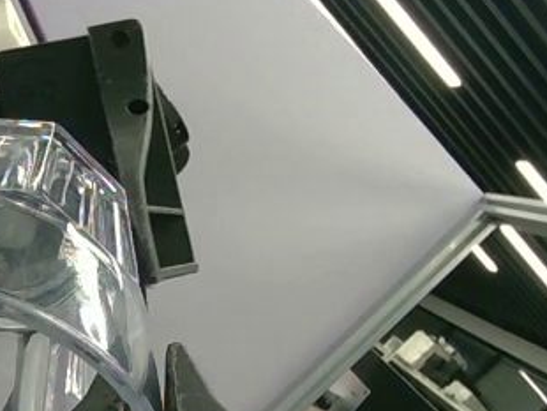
The estimated depth of the spot at (140, 57) from the camera is 0.264 m.
The photo places the spot at (4, 50) at a depth of 0.266 m.
Subtracting the depth of the spot at (352, 187) from that of the spot at (521, 22) gives 2.021 m.
